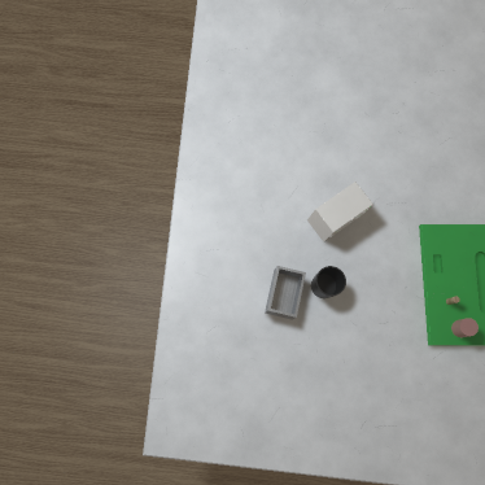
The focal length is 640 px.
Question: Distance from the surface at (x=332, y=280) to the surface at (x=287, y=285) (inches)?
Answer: 2.9 inches

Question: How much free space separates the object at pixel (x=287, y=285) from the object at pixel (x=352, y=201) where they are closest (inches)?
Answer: 2.6 inches

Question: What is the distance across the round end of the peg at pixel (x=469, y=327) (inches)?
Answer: 1.1 inches

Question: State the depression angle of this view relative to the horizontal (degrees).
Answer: 77 degrees

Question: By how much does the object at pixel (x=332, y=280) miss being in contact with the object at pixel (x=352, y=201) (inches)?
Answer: 1.9 inches

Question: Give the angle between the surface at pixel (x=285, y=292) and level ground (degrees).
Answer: 0 degrees

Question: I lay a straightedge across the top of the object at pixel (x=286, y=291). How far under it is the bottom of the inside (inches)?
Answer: 1.4 inches

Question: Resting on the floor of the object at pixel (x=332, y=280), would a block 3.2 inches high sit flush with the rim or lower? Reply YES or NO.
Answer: NO

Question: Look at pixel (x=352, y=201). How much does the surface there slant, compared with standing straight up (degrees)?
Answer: 90 degrees

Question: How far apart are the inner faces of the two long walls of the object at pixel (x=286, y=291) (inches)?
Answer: 1.5 inches

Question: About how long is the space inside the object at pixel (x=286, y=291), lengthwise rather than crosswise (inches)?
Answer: 2.5 inches

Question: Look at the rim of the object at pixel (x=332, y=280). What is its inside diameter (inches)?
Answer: 1.6 inches

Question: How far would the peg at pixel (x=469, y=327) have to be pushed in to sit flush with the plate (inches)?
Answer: 1.3 inches

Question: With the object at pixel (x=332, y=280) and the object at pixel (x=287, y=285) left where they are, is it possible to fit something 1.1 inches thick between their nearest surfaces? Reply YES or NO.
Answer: NO

